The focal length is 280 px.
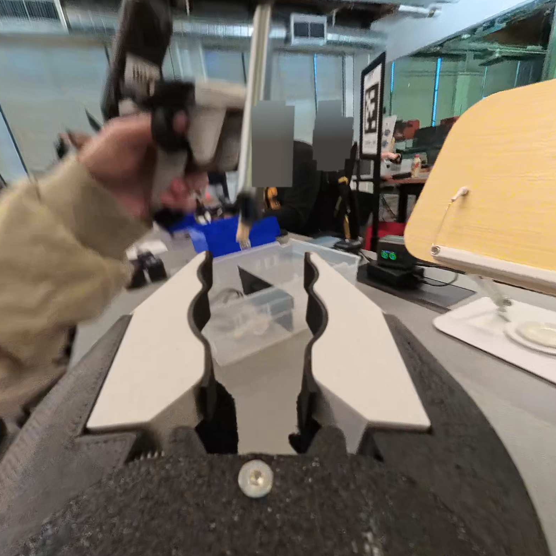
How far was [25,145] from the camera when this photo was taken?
386.6 cm

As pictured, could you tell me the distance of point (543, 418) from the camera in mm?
297

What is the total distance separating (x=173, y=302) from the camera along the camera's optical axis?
0.095m

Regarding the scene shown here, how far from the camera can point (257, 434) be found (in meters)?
0.306

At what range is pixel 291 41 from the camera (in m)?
4.503

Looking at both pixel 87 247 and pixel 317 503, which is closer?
pixel 317 503

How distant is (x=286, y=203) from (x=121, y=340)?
1.252m

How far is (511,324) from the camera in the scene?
1.425ft

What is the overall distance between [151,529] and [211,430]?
0.292m

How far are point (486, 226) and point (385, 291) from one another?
0.248 metres

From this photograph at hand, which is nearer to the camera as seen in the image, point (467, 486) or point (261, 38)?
point (467, 486)

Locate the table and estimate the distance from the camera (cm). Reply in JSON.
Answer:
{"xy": [509, 420], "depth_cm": 29.8}

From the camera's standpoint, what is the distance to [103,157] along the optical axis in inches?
9.61

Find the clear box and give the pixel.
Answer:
(259, 310)

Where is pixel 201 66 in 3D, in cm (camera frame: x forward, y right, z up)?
(439.6, -121.2, 326.8)

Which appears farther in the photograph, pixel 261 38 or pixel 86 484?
pixel 261 38

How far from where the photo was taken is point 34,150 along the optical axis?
3926 millimetres

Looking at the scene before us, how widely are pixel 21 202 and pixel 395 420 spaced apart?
30.5cm

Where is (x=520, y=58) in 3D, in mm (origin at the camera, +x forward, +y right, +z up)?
(5089, 4017, 3661)
